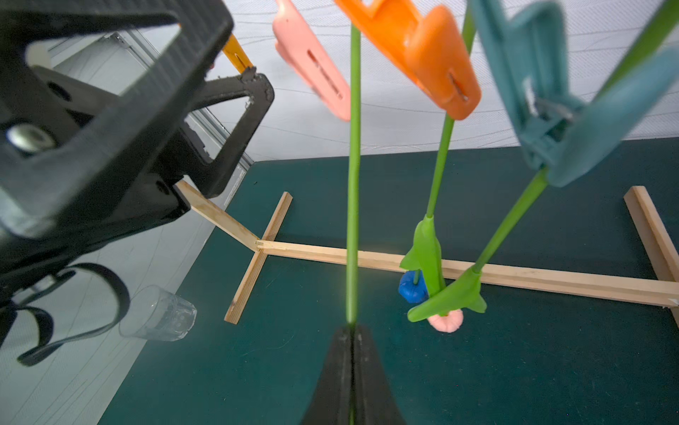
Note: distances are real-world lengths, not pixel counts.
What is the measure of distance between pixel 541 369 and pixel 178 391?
0.55 meters

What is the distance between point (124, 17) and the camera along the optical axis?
0.222ft

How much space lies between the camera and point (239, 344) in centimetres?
42.0

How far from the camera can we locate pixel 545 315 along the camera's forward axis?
0.969 ft

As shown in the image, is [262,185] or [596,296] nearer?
[596,296]

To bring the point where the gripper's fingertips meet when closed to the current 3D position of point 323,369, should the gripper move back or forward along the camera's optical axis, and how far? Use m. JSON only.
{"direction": "back", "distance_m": 0.020}

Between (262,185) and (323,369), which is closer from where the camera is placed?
(323,369)

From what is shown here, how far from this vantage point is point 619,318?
0.27 metres

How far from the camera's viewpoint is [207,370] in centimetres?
41.3

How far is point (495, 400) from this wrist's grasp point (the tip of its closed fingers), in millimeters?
288

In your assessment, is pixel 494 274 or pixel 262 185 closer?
pixel 494 274

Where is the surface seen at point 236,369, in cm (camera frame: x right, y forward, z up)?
(-18.1, 39.6, -25.1)

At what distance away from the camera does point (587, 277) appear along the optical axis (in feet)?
0.90

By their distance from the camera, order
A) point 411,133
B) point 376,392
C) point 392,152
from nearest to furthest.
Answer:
point 376,392 < point 411,133 < point 392,152

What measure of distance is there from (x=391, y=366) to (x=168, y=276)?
0.56m

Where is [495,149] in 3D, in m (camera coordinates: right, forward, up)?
(0.290, 0.458, 0.104)

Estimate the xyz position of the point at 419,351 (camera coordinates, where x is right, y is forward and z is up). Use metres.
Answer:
(0.101, 0.322, -0.181)

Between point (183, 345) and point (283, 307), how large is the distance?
0.721 feet

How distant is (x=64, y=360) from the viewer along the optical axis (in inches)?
17.23

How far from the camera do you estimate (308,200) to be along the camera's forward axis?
56.6 cm

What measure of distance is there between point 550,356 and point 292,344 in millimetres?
343

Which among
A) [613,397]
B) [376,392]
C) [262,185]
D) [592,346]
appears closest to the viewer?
[376,392]

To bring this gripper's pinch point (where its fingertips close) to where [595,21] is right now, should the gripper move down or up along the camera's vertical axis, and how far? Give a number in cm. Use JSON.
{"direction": "up", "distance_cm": 27.3}

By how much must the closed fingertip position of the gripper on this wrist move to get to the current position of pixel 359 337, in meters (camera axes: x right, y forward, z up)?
(0.004, -0.016, 0.010)

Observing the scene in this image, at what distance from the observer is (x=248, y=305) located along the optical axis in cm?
45.8

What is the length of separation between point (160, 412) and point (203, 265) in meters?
0.26

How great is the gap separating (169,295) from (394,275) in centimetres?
42.5
